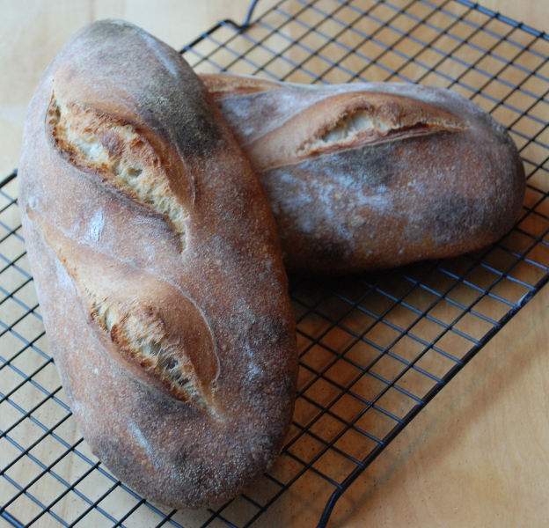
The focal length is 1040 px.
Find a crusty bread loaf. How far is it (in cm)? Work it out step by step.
Position in the image: (156, 271)
Edges: (92, 25), (212, 503)
Span in pixels = sqrt((212 - 92)**2 + (503 - 25)**2) = 493 px
Physical span ~ 24.0 cm
Depth = focal length * physical span / span in pixels = 1040 * 24.0 / 493 = 50.6 cm
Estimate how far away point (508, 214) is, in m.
0.566
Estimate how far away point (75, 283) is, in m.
0.509
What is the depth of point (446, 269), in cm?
58.3
